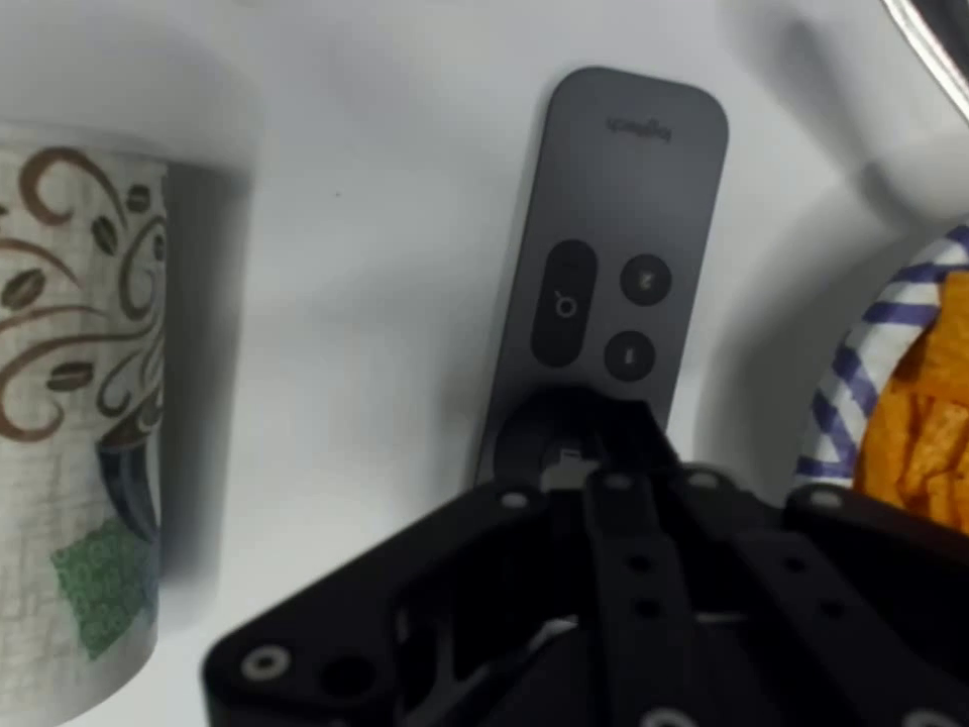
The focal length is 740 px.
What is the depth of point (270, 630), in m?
0.091
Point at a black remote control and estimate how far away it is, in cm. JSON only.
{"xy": [625, 191], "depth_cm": 18.5}
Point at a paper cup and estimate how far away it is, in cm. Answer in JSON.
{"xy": [0, 404], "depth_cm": 12.6}
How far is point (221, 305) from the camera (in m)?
0.191
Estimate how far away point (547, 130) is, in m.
0.184
